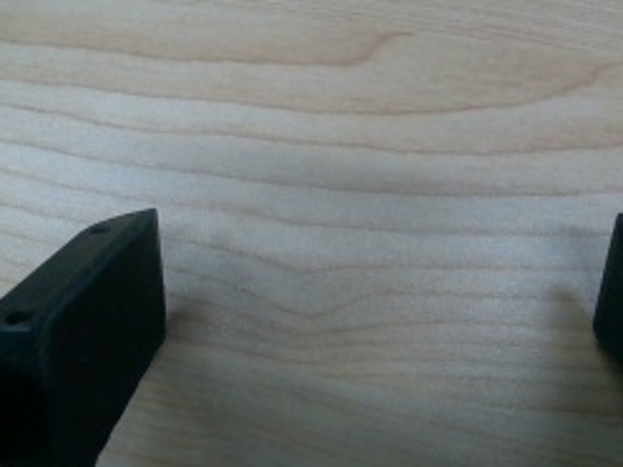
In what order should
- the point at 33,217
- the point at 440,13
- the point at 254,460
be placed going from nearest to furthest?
1. the point at 254,460
2. the point at 33,217
3. the point at 440,13

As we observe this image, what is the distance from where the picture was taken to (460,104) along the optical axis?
0.123 metres

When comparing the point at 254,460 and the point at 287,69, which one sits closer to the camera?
the point at 254,460

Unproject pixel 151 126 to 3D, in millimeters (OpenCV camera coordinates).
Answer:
(-36, -24, 123)

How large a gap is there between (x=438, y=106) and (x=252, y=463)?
0.084 meters

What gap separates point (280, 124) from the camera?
122mm

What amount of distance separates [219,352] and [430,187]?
5.4 cm

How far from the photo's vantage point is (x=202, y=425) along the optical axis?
0.311 feet

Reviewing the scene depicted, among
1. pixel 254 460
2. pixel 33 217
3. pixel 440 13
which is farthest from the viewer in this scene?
pixel 440 13

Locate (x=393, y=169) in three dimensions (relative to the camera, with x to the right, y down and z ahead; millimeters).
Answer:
(18, -14, 116)

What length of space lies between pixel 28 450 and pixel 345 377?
0.167 feet

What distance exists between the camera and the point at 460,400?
0.095 meters

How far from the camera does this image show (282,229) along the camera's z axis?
111 millimetres

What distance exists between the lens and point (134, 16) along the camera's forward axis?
5.46 inches

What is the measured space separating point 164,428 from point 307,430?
2.5 cm

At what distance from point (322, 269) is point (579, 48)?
85mm

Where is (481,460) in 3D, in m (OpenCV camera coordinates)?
(0.028, 0.038, 0.091)

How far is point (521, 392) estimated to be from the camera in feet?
0.312

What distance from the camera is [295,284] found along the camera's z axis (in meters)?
0.105

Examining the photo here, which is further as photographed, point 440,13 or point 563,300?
point 440,13

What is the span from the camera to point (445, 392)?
0.096m

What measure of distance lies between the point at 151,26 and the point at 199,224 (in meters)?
0.059
